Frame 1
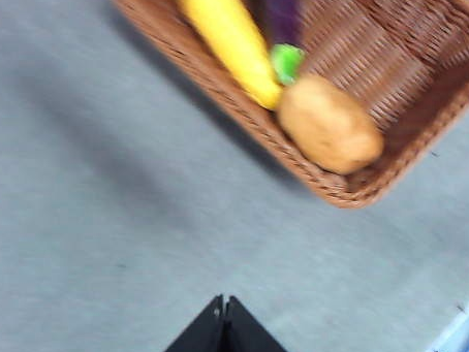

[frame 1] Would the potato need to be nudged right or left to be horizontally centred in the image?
Left.
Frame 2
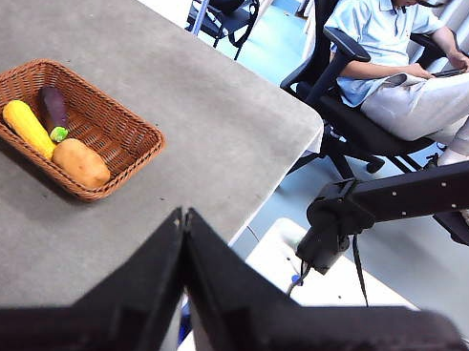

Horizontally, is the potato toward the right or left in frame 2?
Left.
